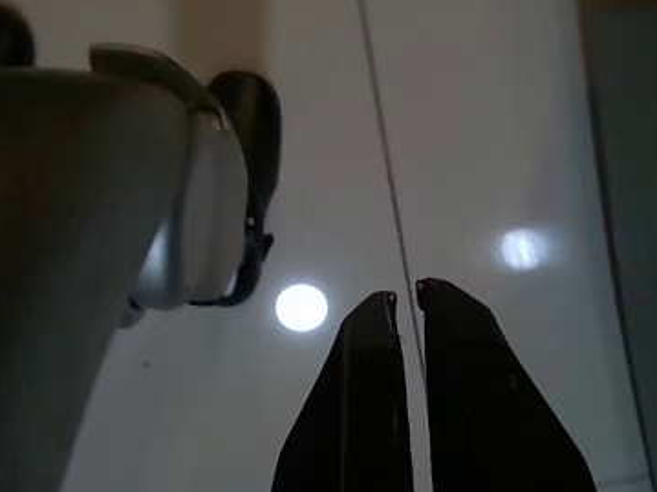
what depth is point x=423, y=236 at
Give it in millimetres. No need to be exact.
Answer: ~628 mm
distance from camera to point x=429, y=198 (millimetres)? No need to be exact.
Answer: ~621 mm
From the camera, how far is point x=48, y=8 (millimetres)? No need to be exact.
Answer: ~586 mm
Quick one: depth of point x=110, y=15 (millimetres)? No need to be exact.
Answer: ~587 mm
